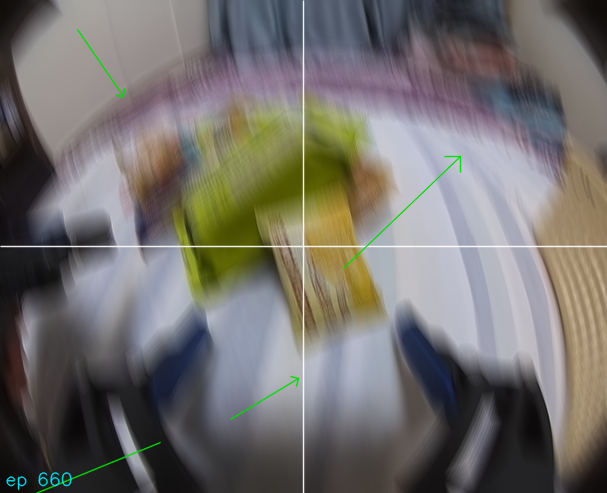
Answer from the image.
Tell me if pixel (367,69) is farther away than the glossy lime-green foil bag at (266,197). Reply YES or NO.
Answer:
YES
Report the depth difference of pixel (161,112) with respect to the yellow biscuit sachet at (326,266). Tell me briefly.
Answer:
47.4 centimeters.
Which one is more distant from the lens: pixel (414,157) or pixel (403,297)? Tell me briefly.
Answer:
Pixel (414,157).
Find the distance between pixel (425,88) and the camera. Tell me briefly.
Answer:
Roughly 68.9 centimeters from the viewpoint.
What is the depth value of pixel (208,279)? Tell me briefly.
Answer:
I'd estimate 14.3 centimeters.
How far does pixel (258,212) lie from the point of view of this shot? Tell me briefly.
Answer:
Approximately 12.8 centimeters.
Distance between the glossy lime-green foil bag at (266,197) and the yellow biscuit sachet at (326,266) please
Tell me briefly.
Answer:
4.9 centimeters or so.
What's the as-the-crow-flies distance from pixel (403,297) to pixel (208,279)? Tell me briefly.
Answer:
Looks like 12.4 centimeters.
